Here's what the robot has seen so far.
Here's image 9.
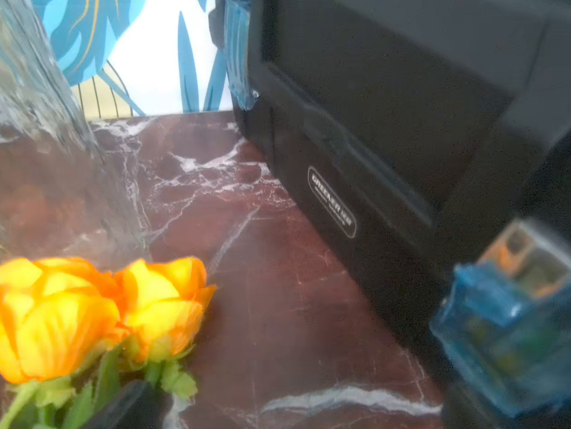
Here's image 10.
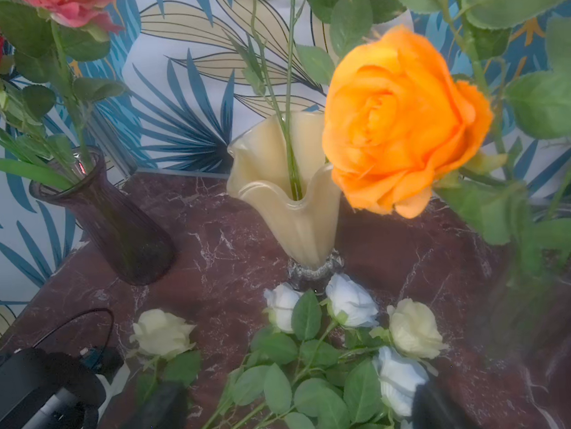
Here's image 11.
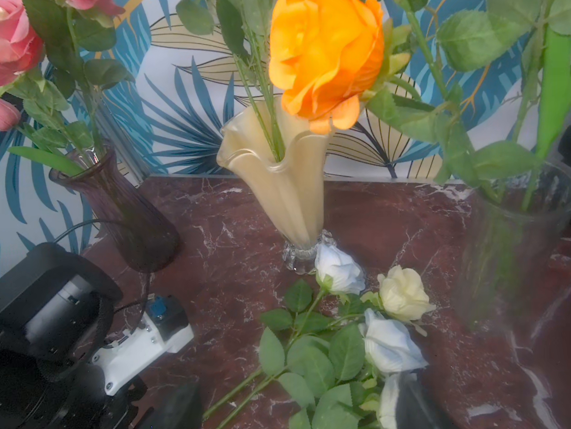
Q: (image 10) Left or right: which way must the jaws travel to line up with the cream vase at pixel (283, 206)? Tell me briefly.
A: Left, I think.
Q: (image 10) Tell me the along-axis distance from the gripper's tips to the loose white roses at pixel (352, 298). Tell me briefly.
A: Roughly 246 mm.
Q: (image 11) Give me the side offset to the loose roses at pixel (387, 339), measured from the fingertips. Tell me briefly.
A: Close to 98 mm right.
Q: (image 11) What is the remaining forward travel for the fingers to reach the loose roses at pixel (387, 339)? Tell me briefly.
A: About 187 mm.
